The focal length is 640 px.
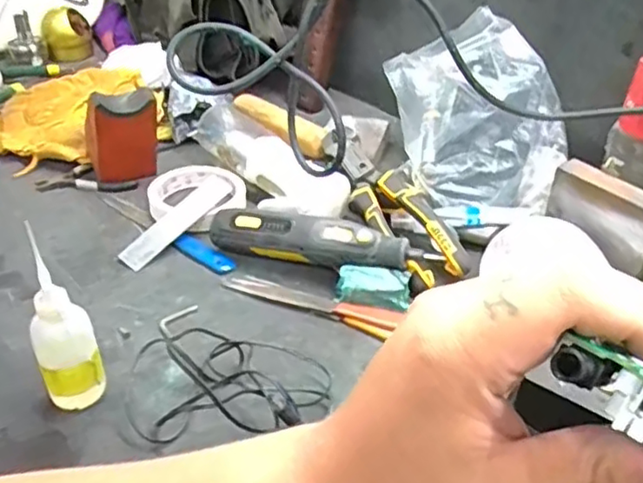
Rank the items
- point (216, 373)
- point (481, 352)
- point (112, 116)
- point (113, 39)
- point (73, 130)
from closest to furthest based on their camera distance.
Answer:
point (481, 352)
point (216, 373)
point (112, 116)
point (73, 130)
point (113, 39)

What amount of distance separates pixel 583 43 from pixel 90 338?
20.55 inches

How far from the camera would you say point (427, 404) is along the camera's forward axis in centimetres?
20.5

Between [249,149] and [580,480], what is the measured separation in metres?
0.486

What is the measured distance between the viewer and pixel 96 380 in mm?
430

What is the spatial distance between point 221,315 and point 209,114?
29.2 centimetres

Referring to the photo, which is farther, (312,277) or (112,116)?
(112,116)

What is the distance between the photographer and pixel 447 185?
25.11 inches

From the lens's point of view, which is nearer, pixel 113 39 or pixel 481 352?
pixel 481 352

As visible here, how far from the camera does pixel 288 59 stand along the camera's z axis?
48.0 centimetres

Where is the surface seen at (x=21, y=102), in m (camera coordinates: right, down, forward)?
(-0.346, -0.160, 0.742)

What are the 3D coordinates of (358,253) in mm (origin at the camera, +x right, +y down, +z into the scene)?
(30, 10, 523)

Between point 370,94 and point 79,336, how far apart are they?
56.1cm

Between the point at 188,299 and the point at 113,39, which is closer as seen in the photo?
the point at 188,299

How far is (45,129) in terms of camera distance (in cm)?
71.8

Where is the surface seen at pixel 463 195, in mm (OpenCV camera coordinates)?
(140, -45, 636)

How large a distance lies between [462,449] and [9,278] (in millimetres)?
453

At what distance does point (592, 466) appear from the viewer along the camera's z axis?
20.9 centimetres

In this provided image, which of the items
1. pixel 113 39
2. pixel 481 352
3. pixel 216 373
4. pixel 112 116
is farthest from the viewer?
pixel 113 39

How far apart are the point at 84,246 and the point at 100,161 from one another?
0.414ft

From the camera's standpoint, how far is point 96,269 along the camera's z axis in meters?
0.561

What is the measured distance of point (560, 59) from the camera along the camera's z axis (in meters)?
0.651

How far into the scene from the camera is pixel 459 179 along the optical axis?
2.084ft
